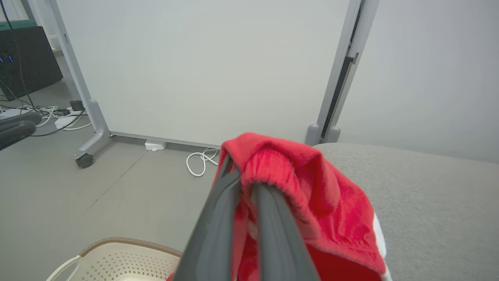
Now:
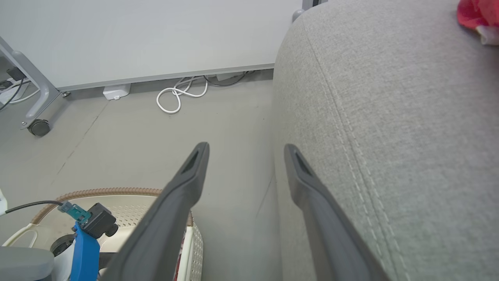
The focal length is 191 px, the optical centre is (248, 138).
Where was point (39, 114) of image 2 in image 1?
[89, 149]
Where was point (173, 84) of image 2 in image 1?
[202, 150]
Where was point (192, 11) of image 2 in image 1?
[234, 108]
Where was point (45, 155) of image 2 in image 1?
[82, 187]
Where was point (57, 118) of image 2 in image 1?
[101, 154]
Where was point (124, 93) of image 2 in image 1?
[161, 147]
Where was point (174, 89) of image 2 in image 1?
[202, 154]
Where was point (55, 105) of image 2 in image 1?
[102, 143]
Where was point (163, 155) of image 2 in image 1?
[181, 213]
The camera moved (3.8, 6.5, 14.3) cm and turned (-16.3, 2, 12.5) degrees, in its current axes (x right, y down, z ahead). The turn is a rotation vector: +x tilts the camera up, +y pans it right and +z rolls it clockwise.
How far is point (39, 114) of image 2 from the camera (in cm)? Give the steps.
Same point in image 1: (89, 149)
Lens distortion: too large to triangulate
Depth ~ 66.8 cm
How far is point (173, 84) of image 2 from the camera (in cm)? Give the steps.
Same point in image 1: (202, 150)
Lens distortion: small
With the camera's turn undone = (202, 150) rotated by (16.3, -2, -12.5) degrees = (192, 106)
Disparity in y = 106 - 84 = 22 px
Pixels from centre = 106 - 138 = -32 px
Depth = (focal length * move down - pixels from centre * move ahead) / disparity = (191 * 6.5 - (-32) * 14.3) / 22 = (1241.5 - (-457.6)) / 22 = 1699.1 / 22 = 77.2 cm
